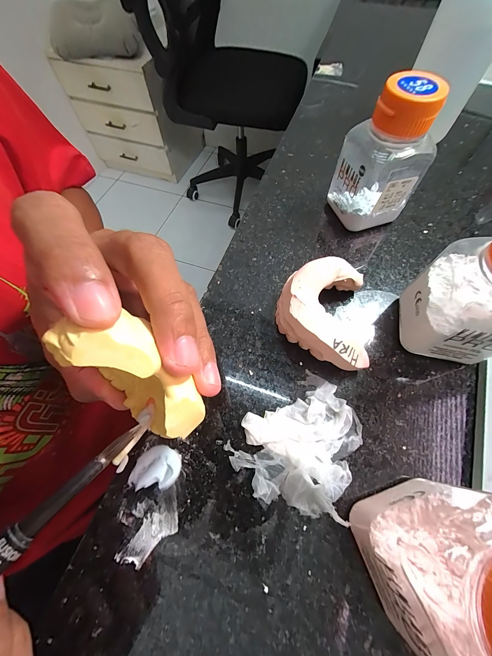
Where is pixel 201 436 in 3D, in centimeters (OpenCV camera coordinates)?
(-2.2, 5.4, 12.3)

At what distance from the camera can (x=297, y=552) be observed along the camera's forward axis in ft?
0.340

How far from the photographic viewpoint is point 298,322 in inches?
4.84

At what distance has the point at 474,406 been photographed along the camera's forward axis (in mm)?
125

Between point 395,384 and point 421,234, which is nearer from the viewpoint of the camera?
point 395,384

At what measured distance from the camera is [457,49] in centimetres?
16.7

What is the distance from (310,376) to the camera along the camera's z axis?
0.132 metres

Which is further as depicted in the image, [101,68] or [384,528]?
[101,68]

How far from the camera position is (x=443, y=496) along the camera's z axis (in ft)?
0.289

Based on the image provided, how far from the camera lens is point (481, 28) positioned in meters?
0.149

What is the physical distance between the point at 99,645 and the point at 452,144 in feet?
1.252

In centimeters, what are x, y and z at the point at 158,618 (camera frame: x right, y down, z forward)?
(-3.3, 11.1, 9.6)

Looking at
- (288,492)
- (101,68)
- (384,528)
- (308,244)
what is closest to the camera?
(384,528)

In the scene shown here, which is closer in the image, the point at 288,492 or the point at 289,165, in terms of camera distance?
the point at 288,492

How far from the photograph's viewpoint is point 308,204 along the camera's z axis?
189 millimetres

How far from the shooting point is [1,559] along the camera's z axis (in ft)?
0.221

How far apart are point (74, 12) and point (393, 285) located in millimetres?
1622

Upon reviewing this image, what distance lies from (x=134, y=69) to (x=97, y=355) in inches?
58.87

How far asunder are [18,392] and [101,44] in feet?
4.859

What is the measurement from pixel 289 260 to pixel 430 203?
0.400 feet

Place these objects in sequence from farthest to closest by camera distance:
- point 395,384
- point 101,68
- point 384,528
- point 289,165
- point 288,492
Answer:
point 101,68
point 289,165
point 395,384
point 288,492
point 384,528

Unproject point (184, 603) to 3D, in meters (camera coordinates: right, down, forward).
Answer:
(-0.024, 0.107, 0.098)

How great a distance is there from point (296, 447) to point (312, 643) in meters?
0.065
